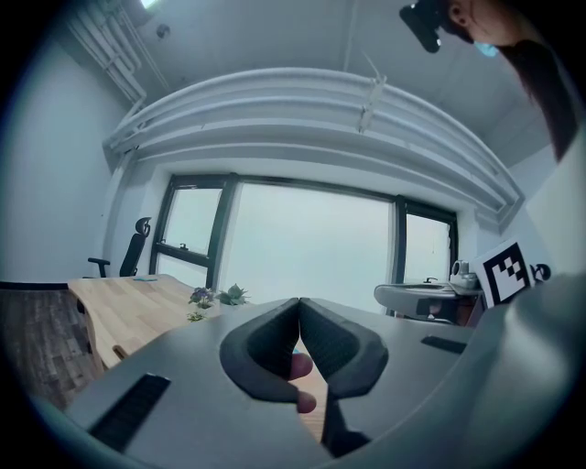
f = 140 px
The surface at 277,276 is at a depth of 1182 mm.
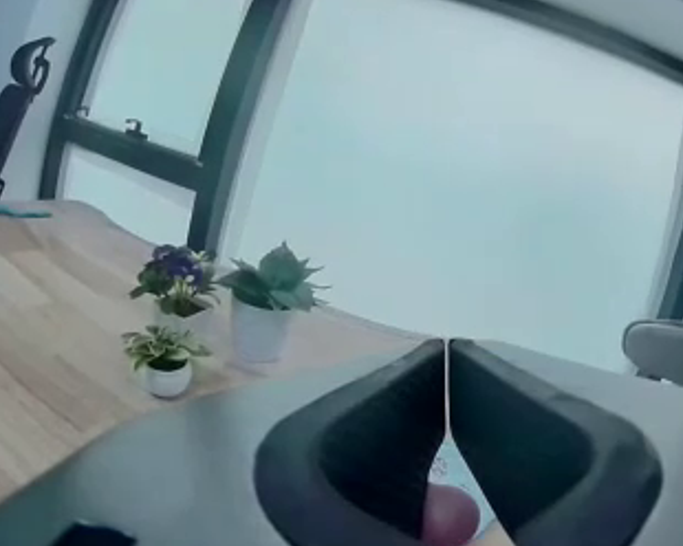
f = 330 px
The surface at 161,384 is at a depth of 399 mm.
